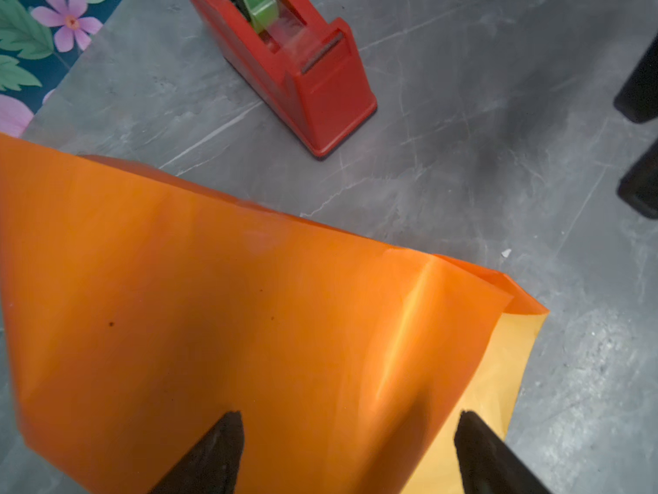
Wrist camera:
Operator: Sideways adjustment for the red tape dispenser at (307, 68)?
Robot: That's 0.027 meters left.
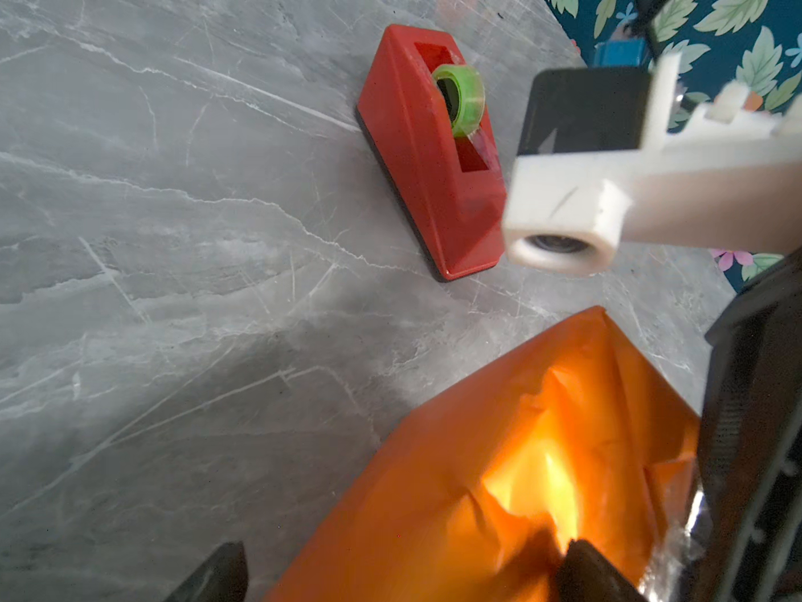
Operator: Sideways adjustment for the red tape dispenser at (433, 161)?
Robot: That's 0.014 meters right.
